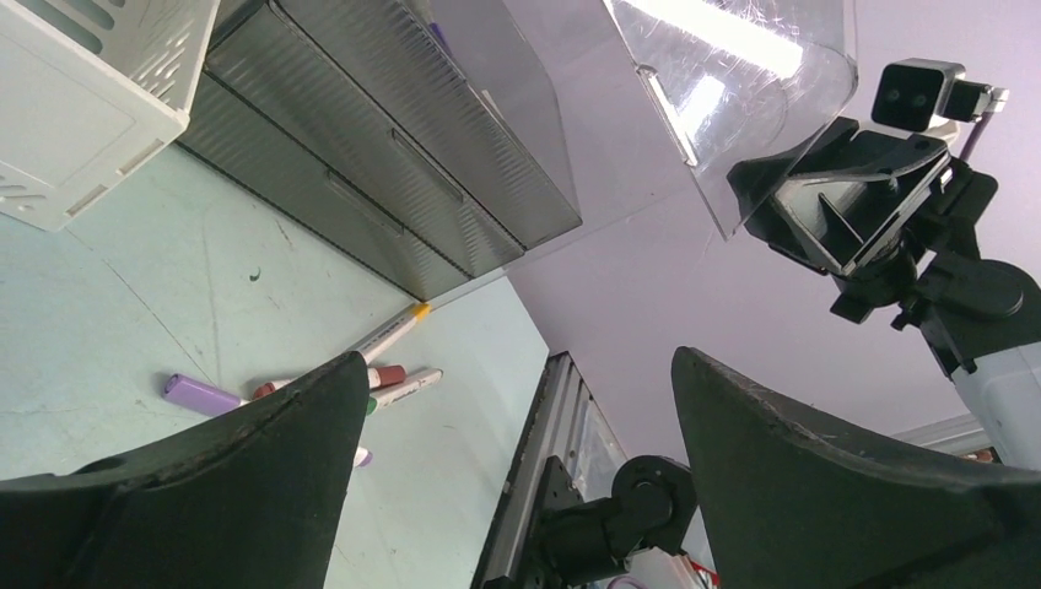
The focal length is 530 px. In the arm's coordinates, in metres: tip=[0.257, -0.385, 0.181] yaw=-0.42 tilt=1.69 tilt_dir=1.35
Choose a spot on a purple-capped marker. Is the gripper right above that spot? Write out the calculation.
Purple-capped marker: pixel (189, 393)
Spot straight below the gripper: (143, 531)
Error right in the picture: about -0.018 m (measured in the arm's xy plane; from this camera angle, the point appears right of the landing spot)
Error up in the picture: about 0.054 m
Picture right, in the arm's axes = (cos(yaw), sin(yaw)) = (cos(-0.42), sin(-0.42)) = (0.913, -0.408)
Picture up, in the arm's axes = (-sin(yaw), cos(yaw)) = (0.408, 0.913)
Move = error right * picture right + error up * picture up = -0.018 * (0.913, -0.408) + 0.054 * (0.408, 0.913) = (0.006, 0.057) m
Goal = tip + move = (0.257, -0.385) + (0.006, 0.057) = (0.263, -0.328) m
Length of the move = sqrt(0.006^2 + 0.057^2) = 0.057 m
Lined up (within 0.02 m)? 0.057 >= 0.02, so no
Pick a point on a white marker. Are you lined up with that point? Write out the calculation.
White marker: pixel (388, 395)
Spot straight below the gripper: (143, 531)
Error right in the picture: about 0.090 m
Error up in the picture: about 0.134 m
Picture right, in the arm's axes = (cos(yaw), sin(yaw)) = (cos(-0.42), sin(-0.42)) = (0.913, -0.408)
Picture up, in the arm's axes = (-sin(yaw), cos(yaw)) = (0.408, 0.913)
Move = error right * picture right + error up * picture up = 0.090 * (0.913, -0.408) + 0.134 * (0.408, 0.913) = (0.137, 0.086) m
Goal = tip + move = (0.257, -0.385) + (0.137, 0.086) = (0.394, -0.299) m
Length of the move = sqrt(0.137^2 + 0.086^2) = 0.162 m
Lined up (within 0.02 m)? 0.162 >= 0.02, so no
